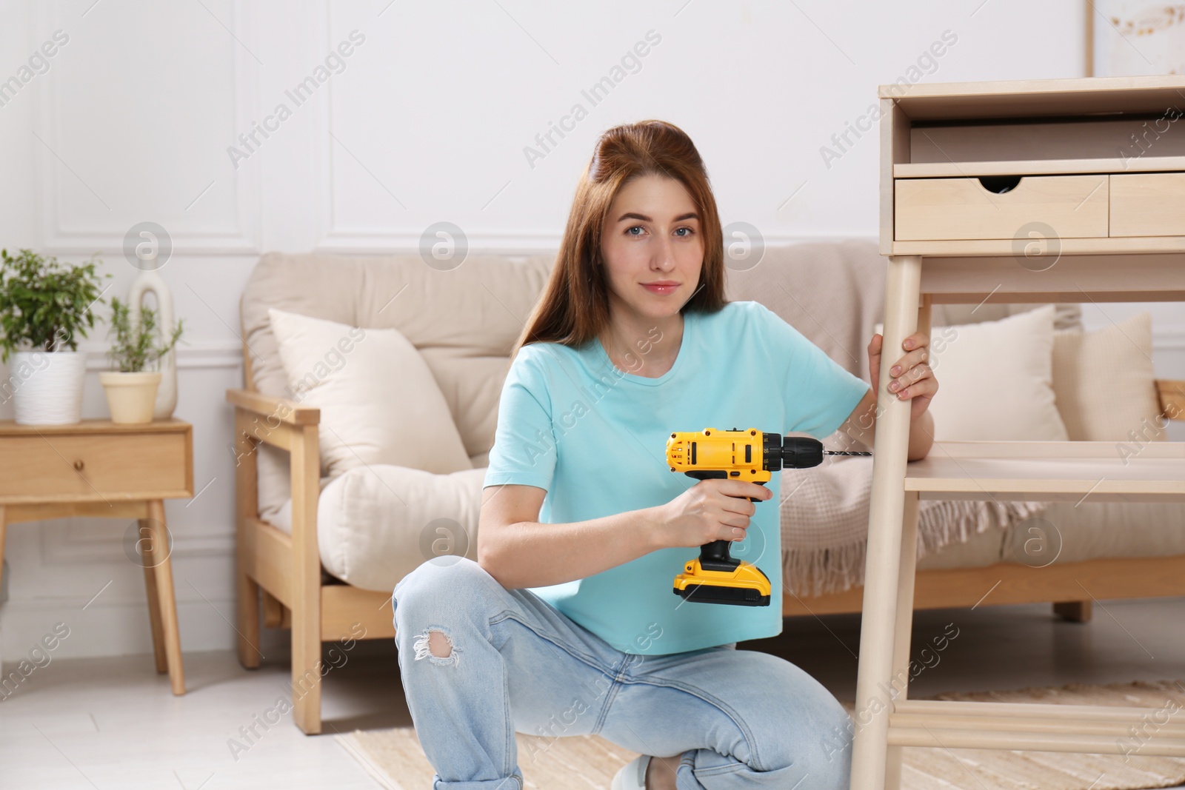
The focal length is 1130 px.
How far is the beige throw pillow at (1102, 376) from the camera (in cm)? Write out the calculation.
Edges: (1140, 313), (1140, 441)
Physical size ≈ 29.2 cm
Apparent size = 441 - 313 = 128 px
Depth = focal length * physical size / apparent size = 1130 * 29.2 / 128 = 257.8 cm
